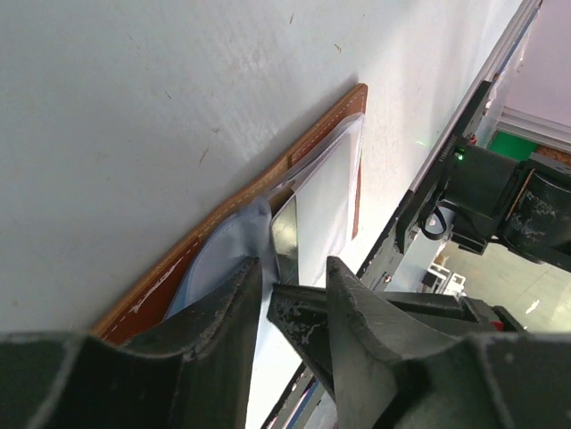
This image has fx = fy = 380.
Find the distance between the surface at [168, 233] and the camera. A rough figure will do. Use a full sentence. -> Looking through the camera, the surface at [168, 233] is about 0.11 m away.
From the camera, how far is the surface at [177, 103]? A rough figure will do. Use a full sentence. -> Looking through the camera, the surface at [177, 103] is about 0.09 m away.
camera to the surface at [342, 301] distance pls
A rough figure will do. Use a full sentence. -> The surface at [342, 301] sits 0.10 m from the camera.
